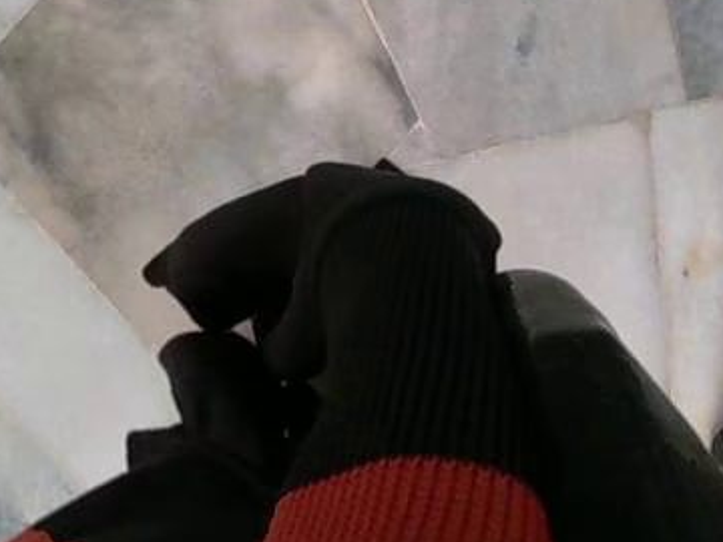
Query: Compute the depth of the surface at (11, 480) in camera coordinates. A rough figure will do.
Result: 60cm
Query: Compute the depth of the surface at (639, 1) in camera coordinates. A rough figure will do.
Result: 70cm
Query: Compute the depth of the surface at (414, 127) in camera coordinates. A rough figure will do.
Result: 67cm
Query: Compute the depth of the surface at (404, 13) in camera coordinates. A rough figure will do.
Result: 68cm
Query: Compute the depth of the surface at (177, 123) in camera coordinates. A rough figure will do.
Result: 64cm
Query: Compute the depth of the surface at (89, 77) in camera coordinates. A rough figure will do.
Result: 64cm
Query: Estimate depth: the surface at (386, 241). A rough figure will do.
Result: 8cm
